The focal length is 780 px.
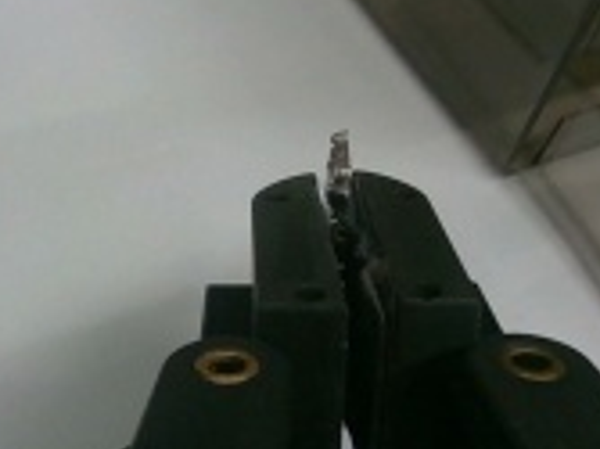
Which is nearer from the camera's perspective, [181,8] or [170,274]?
[170,274]

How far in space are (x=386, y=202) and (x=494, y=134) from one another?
11.0 cm

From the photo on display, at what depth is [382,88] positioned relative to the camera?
0.215 m

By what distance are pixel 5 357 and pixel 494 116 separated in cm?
12.7

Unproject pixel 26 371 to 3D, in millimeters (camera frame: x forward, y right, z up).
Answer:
(153, -54, -29)

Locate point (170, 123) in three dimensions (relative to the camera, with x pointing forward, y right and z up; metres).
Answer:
(0.196, -0.033, 0.026)

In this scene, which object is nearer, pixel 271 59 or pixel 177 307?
pixel 177 307

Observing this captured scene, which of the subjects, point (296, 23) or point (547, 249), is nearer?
point (547, 249)

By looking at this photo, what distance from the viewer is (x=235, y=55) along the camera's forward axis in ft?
0.704

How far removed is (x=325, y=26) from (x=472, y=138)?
0.055 metres

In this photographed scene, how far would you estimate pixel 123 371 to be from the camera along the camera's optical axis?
0.512 feet

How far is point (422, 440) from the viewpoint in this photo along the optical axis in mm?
81

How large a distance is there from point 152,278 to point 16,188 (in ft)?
0.132

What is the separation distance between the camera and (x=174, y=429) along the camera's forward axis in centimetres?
6.2

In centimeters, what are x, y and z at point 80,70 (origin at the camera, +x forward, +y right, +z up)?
(20.3, -5.8, 4.1)

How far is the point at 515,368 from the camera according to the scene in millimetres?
73

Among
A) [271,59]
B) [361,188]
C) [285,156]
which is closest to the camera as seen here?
[361,188]

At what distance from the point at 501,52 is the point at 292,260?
0.121 meters

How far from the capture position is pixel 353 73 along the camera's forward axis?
21.7 cm

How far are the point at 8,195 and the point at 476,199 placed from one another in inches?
4.43

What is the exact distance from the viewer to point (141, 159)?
188 millimetres

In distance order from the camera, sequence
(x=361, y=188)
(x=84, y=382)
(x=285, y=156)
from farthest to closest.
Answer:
(x=285, y=156)
(x=84, y=382)
(x=361, y=188)

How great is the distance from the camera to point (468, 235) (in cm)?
19.0
